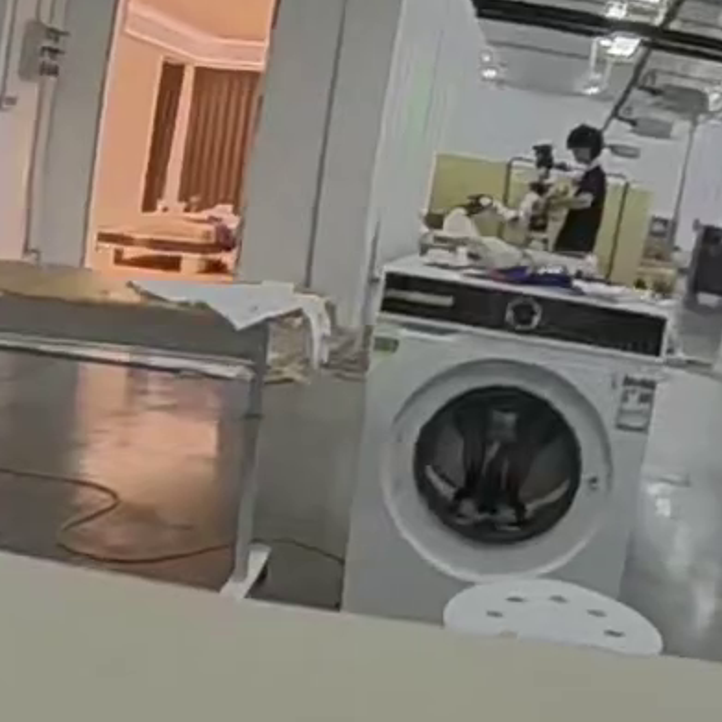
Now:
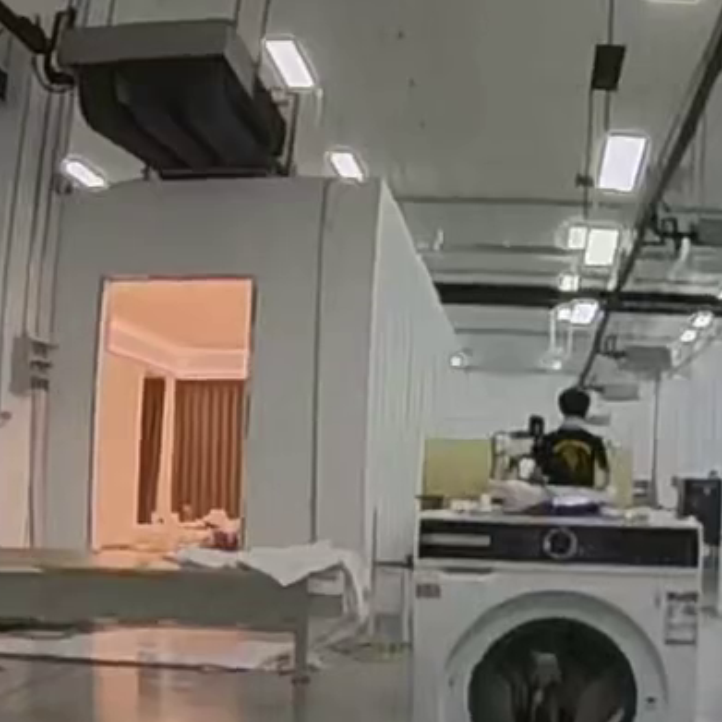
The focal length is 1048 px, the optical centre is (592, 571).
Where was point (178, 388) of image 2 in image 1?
[196, 74]
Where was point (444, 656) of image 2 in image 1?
[394, 412]
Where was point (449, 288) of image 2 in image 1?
[488, 3]
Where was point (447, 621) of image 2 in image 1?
[401, 378]
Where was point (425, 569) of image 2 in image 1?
[387, 323]
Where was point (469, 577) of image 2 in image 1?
[429, 336]
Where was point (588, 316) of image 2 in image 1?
[628, 49]
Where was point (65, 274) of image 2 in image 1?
out of view
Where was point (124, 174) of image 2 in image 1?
out of view
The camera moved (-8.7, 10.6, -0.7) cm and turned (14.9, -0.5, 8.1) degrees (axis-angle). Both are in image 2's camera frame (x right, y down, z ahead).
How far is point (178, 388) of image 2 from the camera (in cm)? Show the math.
Match in image 1: (196, 74)
Lens distortion: too large to triangulate
Depth by eye: about 705.7 cm
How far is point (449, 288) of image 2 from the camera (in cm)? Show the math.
Match in image 1: (488, 3)
Lens distortion: too large to triangulate
Depth by eye: about 829.9 cm
